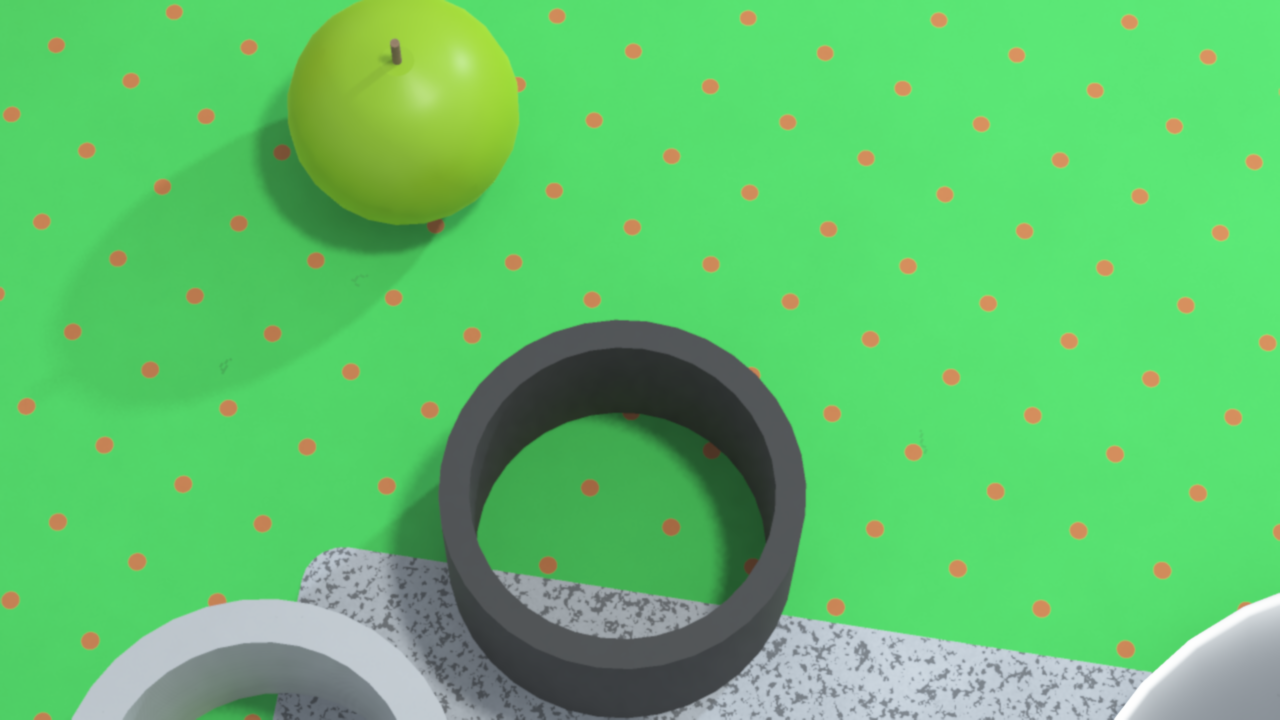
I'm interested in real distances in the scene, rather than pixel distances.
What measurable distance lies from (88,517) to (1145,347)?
0.29 m

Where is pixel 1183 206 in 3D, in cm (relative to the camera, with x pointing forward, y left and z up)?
(83.1, -14.9, 4.2)

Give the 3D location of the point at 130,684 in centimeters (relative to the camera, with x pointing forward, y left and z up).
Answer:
(72.9, 12.3, -7.8)

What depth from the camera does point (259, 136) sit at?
835 millimetres

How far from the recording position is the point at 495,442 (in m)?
0.77

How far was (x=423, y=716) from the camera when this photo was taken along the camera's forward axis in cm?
72.8

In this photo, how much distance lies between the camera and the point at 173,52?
33.24 inches

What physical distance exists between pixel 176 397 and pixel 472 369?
0.08 metres

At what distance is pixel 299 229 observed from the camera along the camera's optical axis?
2.708ft

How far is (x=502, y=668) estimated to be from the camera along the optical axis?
2.548ft

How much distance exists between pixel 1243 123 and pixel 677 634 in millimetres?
232

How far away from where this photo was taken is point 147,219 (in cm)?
82.6

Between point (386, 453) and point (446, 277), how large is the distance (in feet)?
0.17

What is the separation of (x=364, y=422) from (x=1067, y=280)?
0.19 m

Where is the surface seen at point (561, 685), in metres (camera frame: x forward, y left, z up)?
(0.757, 0.020, -0.081)

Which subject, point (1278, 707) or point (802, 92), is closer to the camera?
point (1278, 707)

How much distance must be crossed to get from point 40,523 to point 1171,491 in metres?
0.30

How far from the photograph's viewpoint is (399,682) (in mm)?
730

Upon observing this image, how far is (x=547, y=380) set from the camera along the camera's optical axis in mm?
770
